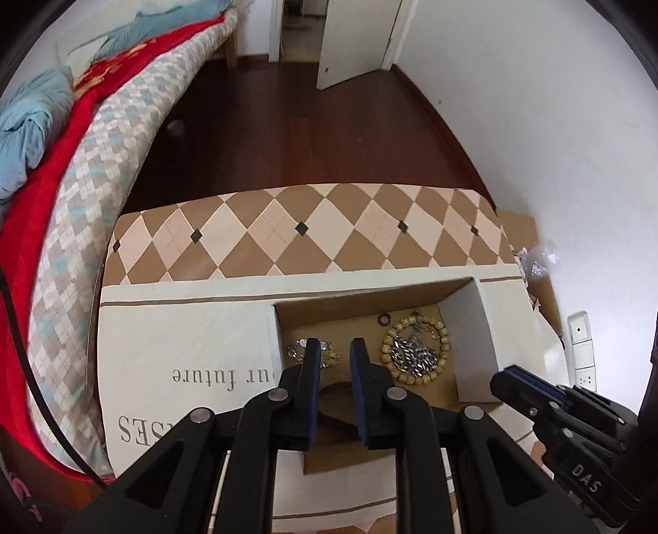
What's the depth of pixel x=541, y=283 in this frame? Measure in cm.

It's about 65.0 cm away.

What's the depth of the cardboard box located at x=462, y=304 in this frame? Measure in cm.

It's about 22.0 cm away.

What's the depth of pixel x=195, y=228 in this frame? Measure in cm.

It's about 26.1 cm away.

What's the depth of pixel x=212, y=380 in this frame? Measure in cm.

It's about 20.0 cm away.

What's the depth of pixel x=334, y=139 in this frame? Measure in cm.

It's about 102.9 cm away.

